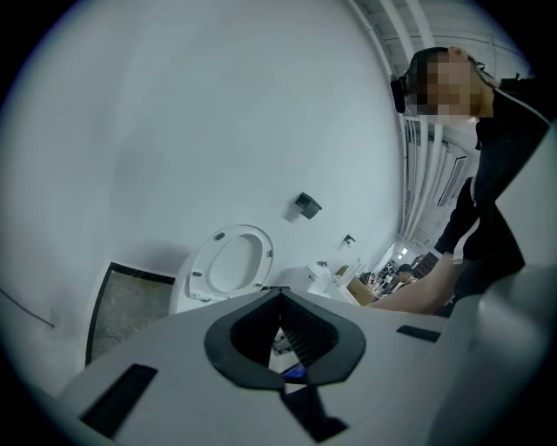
Q: The spot at pixel [179, 192] — depth, in inches? Tell me briefly.
A: 23.1 in or so.
Q: From where this photo was taken, how far away is the spot at pixel [277, 108], in inches? Tell me briefly.
A: Its depth is about 23.1 in.
Q: I need to know which of the spot at pixel [238, 204] and the spot at pixel [395, 219] is farther from the camera. Tell me briefly.
A: The spot at pixel [395, 219], it's more distant.
